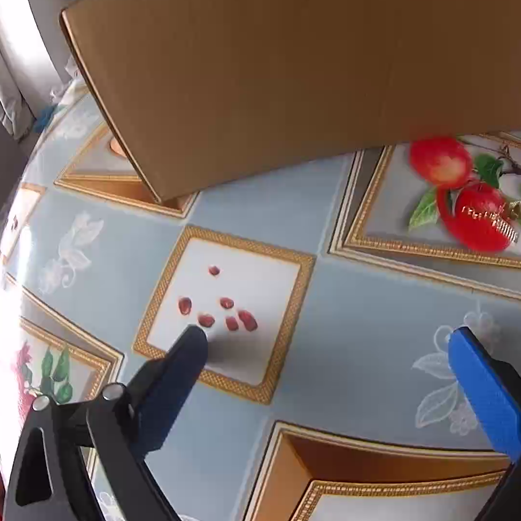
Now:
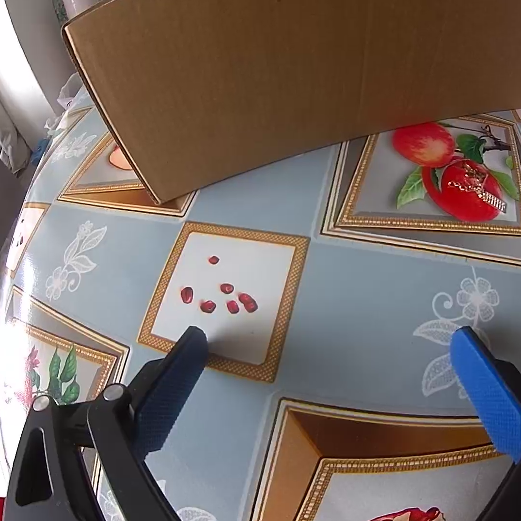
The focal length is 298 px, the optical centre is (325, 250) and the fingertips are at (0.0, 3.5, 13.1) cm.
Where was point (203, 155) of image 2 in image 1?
[209, 155]
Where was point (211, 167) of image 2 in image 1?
[217, 168]
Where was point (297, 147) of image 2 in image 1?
[310, 153]
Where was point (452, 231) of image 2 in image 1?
[462, 260]
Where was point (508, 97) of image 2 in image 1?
out of view
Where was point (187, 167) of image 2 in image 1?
[191, 167]
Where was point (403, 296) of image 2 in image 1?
[406, 327]
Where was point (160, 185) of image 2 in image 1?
[161, 182]
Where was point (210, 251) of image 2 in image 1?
[210, 260]
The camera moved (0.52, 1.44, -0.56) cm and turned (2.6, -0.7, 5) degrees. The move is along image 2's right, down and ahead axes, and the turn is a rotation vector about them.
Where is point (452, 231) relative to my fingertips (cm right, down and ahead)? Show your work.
Same point in image 1: (462, 260)
Lens distortion: large, but it has little effect on this depth
Corrected for the turn = (462, 260) rotated by (-2.6, 0.7, -5) degrees = (468, 261)
Shift in y = 261 - 231 = 30 px
Pixels from centre = 261 - 250 = 11 px
Depth = (focal length * move down - pixels from centre * move ahead) / shift = (298 * 1.44 - 11 * (-0.56)) / 30 = (429.12 - (-6.16)) / 30 = 435.28 / 30 = 14.5 cm
Right of the camera ~ 6.6 cm
Down from the camera ~ -1.0 cm
From the fingertips = (right, down, depth) - fingertips = (6.6, -1.0, 14.5) - (0.0, 3.5, 13.1) = (6.6, -4.5, 1.4) cm
If I closed now, would that point be between the fingertips? no
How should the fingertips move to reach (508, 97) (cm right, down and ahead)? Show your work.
Same point in image 1: out of view, so can't triangulate
Estimated depth ~ 18.1 cm
Right of the camera ~ 14.5 cm
Down from the camera ~ -12.1 cm
From the fingertips = (right, down, depth) - fingertips = (14.5, -12.1, 18.1) - (0.0, 3.5, 13.1) = (14.5, -15.6, 5.0) cm
If I closed now, would that point be between the fingertips? no
